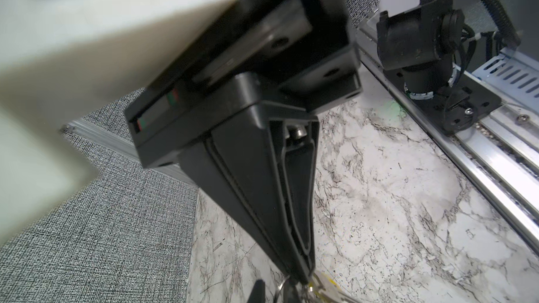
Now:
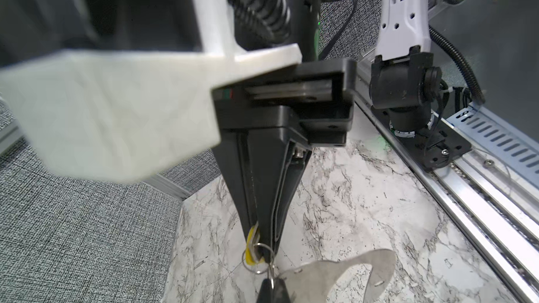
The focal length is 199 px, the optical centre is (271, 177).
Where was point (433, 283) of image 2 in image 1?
[453, 255]
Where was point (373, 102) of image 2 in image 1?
[383, 64]
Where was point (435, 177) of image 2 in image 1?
[457, 141]
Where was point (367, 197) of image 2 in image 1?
[380, 170]
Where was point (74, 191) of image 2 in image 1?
[98, 186]
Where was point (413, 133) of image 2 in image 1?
[431, 94]
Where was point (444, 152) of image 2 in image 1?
[467, 111]
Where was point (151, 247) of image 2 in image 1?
[173, 233]
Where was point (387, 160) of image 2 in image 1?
[402, 127]
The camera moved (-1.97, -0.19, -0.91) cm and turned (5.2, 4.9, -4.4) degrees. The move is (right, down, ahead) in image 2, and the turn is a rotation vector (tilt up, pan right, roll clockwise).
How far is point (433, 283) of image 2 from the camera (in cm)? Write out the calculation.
In image 1: (453, 255)
Lens distortion: small, but non-square pixels can throw off triangulation
Depth ≈ 26.5 cm
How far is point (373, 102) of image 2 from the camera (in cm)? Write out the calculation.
In image 1: (383, 64)
Lens distortion: small, but non-square pixels can throw off triangulation
Depth ≈ 32.7 cm
